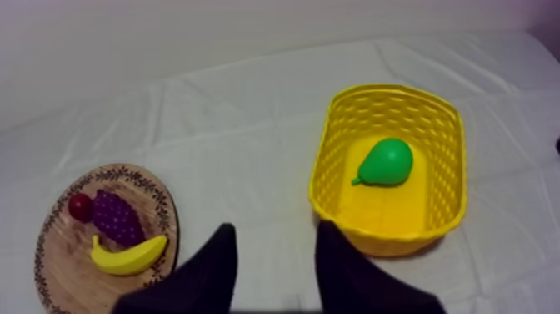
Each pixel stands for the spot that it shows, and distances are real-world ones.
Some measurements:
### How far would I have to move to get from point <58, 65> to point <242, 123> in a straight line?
0.460 m

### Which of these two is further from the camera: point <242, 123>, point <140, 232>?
point <242, 123>

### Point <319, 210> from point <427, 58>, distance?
0.439 m

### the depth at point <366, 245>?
0.349 m

